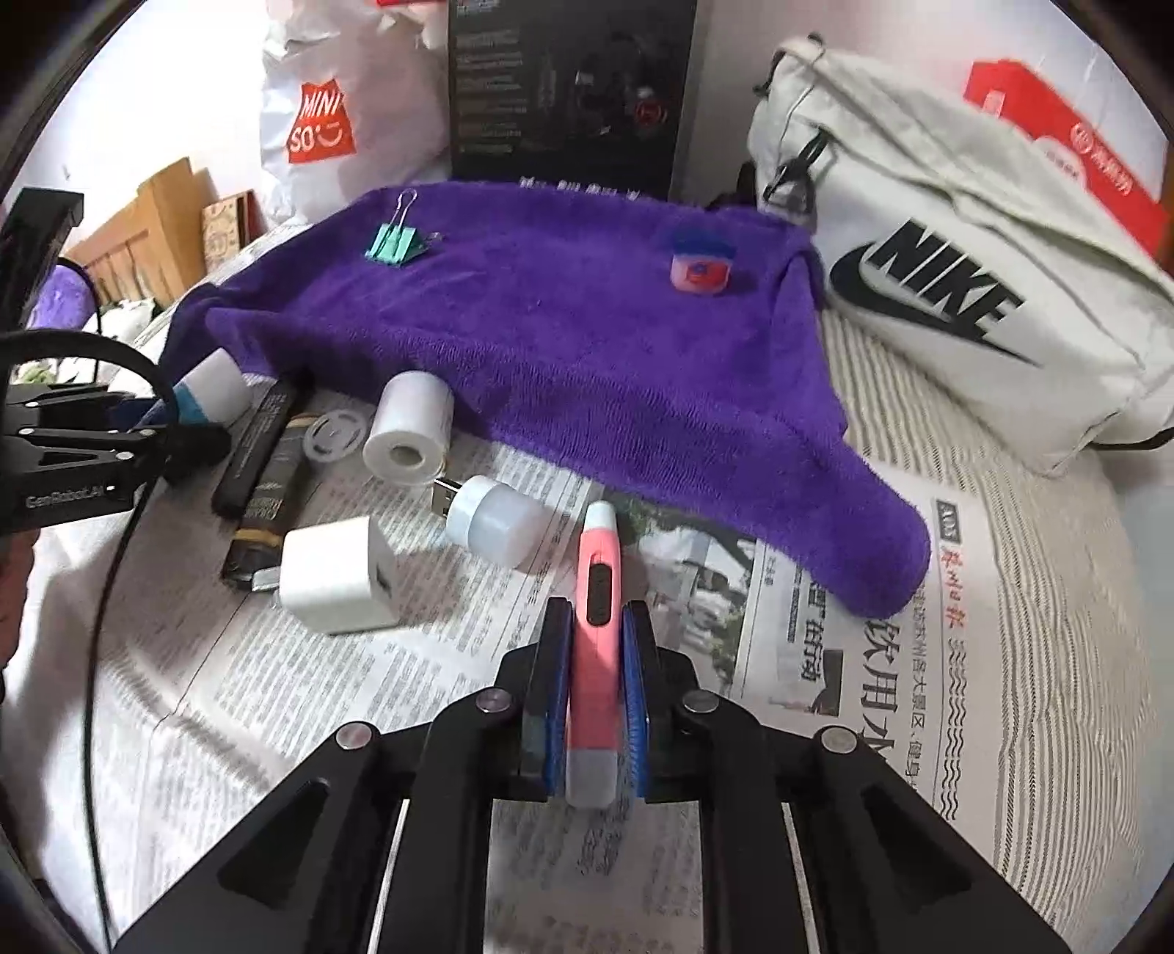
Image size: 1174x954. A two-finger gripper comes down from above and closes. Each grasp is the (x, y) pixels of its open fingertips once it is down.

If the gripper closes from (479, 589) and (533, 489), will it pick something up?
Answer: Yes

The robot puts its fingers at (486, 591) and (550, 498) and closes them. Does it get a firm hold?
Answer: Yes

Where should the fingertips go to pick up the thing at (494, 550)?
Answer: [[468, 589], [520, 483]]

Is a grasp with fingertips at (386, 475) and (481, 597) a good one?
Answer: No

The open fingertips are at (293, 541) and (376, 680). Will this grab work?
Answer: Yes

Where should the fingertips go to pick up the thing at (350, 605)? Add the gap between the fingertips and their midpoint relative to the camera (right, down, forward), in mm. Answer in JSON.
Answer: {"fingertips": [[349, 685], [351, 510]], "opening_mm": 60, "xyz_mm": [-75, 27, 119]}

